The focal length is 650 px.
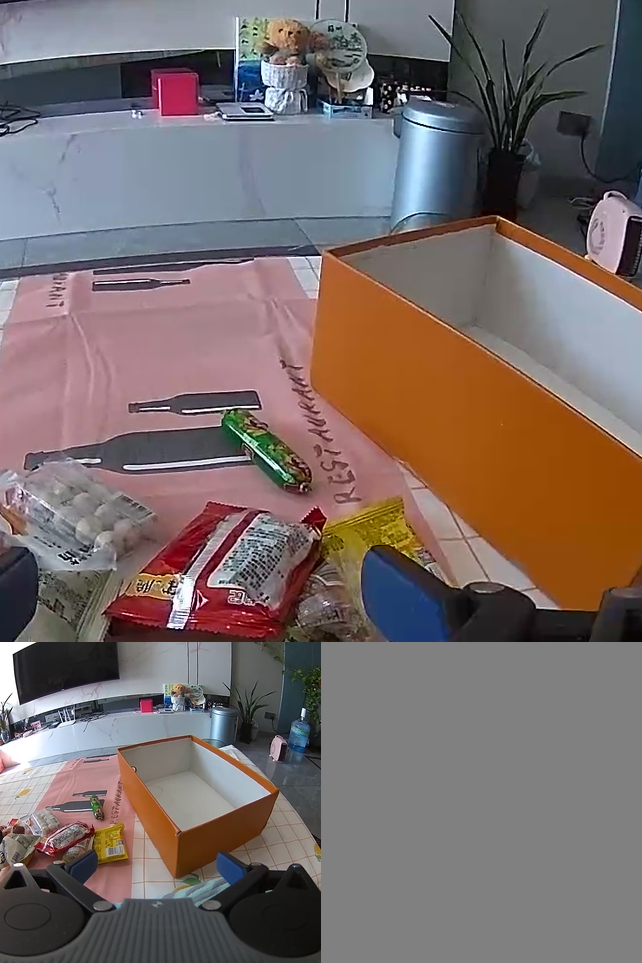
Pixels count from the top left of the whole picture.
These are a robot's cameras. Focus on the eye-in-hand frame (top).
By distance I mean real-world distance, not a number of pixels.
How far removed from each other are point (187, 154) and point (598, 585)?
5.326 feet

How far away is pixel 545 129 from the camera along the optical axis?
2.333 metres

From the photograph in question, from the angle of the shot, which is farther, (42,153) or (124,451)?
(42,153)

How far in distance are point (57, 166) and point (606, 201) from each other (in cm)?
159.5

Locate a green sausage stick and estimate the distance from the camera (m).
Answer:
(267,449), 0.409 m

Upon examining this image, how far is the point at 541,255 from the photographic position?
54.7 cm

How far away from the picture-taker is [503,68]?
2110 mm

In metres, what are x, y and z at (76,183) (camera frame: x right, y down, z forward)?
(-0.651, -0.391, 1.661)

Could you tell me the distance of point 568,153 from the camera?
7.930ft

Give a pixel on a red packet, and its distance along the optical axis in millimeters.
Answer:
(226,574), 279 millimeters

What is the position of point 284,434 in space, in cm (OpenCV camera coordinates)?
(-2.5, 7.9, 45.1)

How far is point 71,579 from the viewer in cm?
27.2

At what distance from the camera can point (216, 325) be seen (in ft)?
1.861

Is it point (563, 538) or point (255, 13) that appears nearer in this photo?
point (563, 538)

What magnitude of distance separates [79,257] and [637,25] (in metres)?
2.265

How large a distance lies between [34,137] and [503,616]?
5.749 ft

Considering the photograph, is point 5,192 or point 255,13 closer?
point 5,192

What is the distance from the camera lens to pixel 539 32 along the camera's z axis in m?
2.096

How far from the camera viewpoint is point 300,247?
1752 millimetres
